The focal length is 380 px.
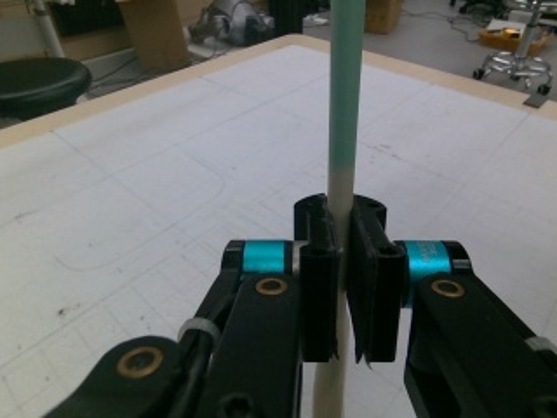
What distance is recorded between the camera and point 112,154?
38.5 centimetres

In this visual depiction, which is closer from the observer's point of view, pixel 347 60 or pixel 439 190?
pixel 347 60

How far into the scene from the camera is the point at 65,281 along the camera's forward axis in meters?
0.26

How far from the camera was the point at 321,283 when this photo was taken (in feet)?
0.26

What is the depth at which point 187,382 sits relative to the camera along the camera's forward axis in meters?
0.06

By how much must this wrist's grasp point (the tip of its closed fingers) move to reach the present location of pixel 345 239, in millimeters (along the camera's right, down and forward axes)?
(2, 1, -14)

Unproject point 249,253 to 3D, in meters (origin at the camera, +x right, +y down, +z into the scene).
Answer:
(-0.006, 0.010, 0.087)

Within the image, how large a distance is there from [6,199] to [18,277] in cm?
10.4

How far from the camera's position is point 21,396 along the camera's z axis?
206 mm

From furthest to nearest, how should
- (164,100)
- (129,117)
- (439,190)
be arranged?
1. (164,100)
2. (129,117)
3. (439,190)

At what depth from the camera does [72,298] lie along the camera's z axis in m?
0.25

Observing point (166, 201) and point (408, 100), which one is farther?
point (408, 100)

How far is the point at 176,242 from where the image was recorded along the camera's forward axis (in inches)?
11.34

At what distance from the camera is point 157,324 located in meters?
0.23

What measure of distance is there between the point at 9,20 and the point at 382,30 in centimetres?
212.2

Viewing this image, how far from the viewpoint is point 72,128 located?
1.409 feet

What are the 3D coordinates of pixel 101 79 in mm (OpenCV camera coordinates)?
(-987, -728, 2166)

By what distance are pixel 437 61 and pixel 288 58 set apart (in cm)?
192.9

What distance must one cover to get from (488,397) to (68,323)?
252 mm

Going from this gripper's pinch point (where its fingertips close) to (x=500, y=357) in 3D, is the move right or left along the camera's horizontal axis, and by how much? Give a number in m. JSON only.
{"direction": "right", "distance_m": 0.016}

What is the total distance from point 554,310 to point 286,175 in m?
0.23

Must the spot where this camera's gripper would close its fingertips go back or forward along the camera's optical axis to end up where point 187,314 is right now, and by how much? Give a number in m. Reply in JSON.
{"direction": "forward", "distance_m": 0.127}

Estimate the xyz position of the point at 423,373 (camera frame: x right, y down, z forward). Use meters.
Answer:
(0.028, 0.031, 0.070)

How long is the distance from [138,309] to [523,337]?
9.04 inches

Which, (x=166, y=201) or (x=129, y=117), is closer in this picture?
(x=166, y=201)

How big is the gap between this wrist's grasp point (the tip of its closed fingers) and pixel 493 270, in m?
0.20

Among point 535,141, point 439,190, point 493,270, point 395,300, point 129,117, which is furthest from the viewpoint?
point 129,117
